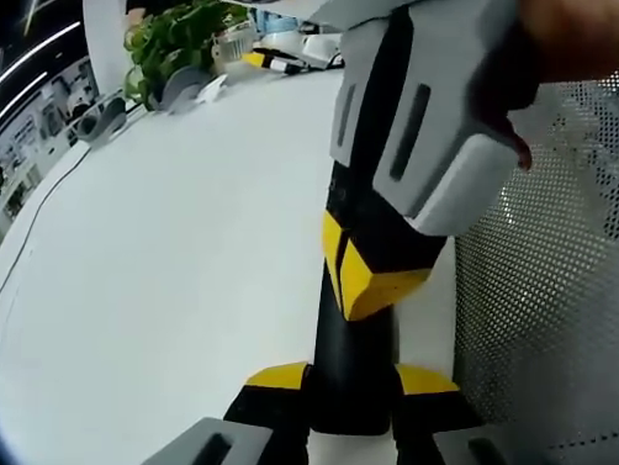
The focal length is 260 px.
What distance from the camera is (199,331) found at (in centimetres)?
14.7

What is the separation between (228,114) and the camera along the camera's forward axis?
1.231ft

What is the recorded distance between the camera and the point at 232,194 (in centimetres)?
23.1

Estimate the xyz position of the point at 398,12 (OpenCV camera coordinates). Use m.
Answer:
(0.026, -0.075, 0.061)

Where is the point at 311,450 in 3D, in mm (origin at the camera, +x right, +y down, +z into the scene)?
(-5, 107, 96)

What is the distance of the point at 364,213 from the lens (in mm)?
87

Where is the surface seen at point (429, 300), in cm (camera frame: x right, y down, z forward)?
(7.0, 4.1, 13.9)

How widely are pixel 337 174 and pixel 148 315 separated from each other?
0.539 ft

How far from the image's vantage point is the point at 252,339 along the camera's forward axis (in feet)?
0.461

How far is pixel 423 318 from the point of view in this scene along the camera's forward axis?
0.133 m

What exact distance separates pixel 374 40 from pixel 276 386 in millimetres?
126

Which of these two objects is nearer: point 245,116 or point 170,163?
point 170,163

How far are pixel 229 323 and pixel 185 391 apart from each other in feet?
0.176

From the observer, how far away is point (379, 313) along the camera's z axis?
118mm

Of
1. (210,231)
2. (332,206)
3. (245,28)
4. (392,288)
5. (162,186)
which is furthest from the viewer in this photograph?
(245,28)

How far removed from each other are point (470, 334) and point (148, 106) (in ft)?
2.284

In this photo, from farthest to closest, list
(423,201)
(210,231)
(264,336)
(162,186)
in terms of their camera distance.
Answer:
(162,186) → (210,231) → (264,336) → (423,201)

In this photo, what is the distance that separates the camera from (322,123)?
0.987 feet

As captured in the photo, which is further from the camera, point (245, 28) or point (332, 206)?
point (245, 28)

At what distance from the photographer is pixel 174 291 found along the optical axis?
16.9 centimetres

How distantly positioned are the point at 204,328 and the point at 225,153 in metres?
0.205

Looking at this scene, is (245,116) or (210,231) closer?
(210,231)

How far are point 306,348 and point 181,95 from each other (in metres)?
0.514
